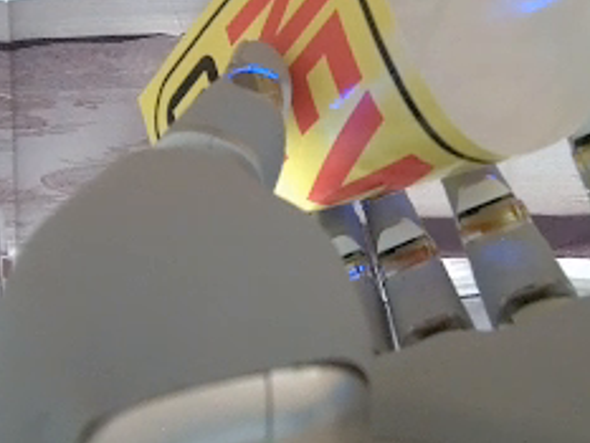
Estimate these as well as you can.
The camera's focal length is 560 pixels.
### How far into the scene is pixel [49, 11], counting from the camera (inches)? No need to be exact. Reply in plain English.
Along the camera's viewing axis, pixel [49, 11] is 21 inches out.

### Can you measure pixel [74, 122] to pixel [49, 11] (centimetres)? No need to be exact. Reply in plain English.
distance from pixel [74, 122] to pixel [49, 11] is roughly 10 centimetres

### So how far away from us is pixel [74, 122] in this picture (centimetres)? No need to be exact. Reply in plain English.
The depth of pixel [74, 122] is 54 centimetres.

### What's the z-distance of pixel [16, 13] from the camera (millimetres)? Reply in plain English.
Measured from the camera, pixel [16, 13] is 537 millimetres away.

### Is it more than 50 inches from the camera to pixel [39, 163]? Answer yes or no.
no

